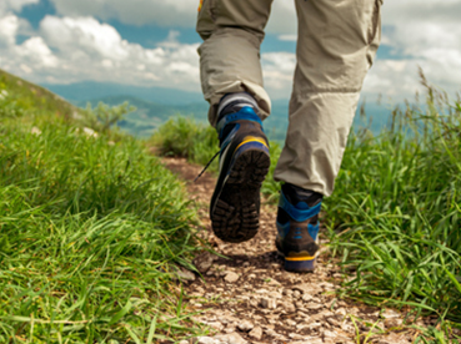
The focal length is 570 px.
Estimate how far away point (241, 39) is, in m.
1.255
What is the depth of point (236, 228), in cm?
122.3
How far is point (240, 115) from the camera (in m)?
1.180
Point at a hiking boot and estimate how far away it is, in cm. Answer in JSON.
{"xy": [239, 175], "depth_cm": 114.9}
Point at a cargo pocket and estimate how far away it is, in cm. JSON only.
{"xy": [375, 24], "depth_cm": 123.2}
